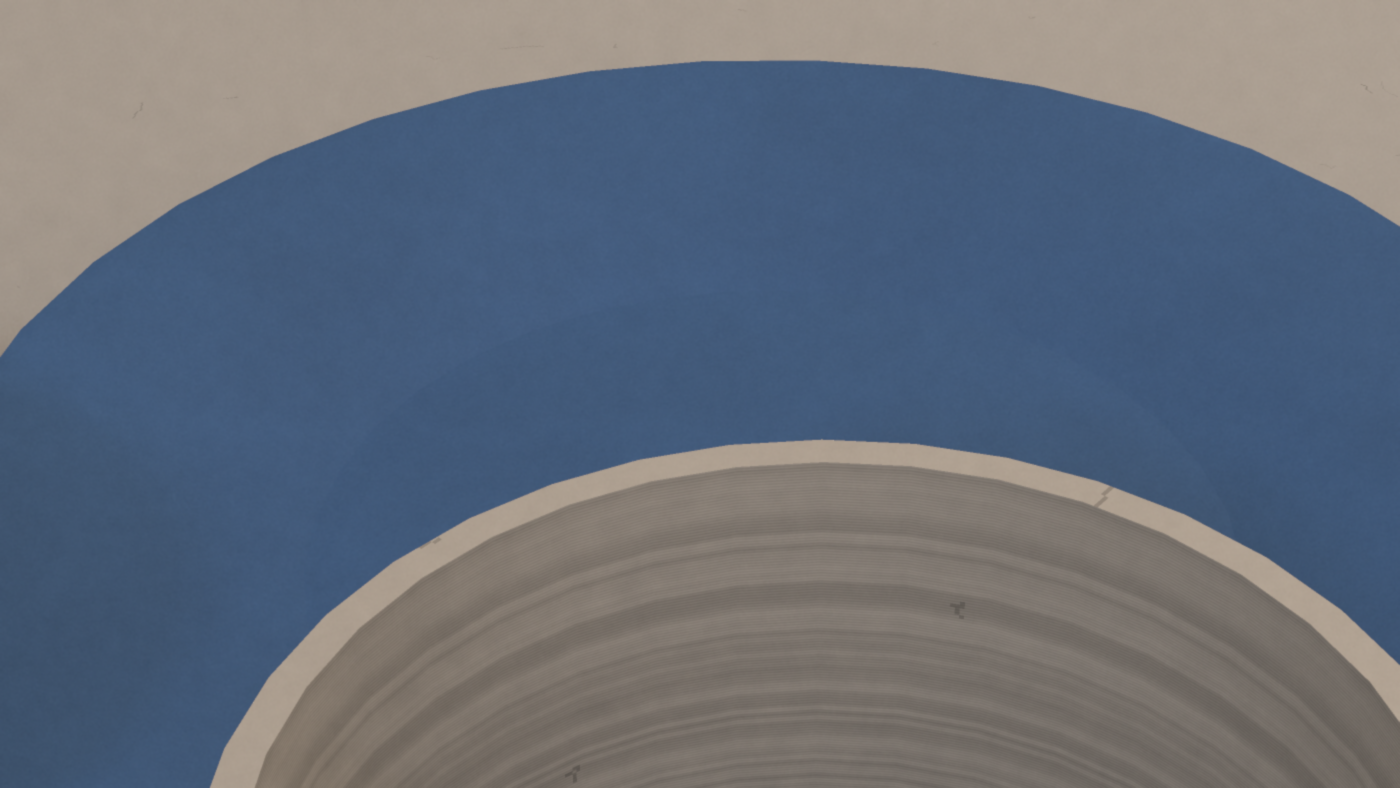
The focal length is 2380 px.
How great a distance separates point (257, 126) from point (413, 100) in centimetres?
3.1

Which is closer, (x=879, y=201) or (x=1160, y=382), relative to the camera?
(x=1160, y=382)

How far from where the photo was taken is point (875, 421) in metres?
0.376

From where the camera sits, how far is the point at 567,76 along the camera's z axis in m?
0.434

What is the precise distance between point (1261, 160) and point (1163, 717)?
234 mm

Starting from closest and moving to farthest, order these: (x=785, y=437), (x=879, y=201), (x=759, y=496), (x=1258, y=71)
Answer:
(x=759, y=496), (x=785, y=437), (x=879, y=201), (x=1258, y=71)

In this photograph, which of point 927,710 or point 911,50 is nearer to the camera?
point 927,710

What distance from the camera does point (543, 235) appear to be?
0.412 m

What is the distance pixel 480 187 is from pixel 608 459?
0.070 m

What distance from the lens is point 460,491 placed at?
362 mm

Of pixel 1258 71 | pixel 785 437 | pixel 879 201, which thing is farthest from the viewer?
pixel 1258 71

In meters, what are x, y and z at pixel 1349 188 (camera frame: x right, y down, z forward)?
(0.121, -0.038, 0.442)

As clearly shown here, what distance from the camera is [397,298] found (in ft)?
1.303

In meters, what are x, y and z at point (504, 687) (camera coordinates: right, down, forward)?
(-0.016, 0.023, 0.191)

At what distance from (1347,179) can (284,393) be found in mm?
203

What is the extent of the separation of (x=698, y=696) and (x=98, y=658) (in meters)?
0.140

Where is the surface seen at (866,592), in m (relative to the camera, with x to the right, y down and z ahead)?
(0.014, 0.016, 0.196)

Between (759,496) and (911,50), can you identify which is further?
(911,50)

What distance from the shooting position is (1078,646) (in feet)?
0.631

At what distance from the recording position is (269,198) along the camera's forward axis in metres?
0.403

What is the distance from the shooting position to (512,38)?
0.496m

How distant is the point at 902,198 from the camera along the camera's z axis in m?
0.418

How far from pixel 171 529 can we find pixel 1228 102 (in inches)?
9.17
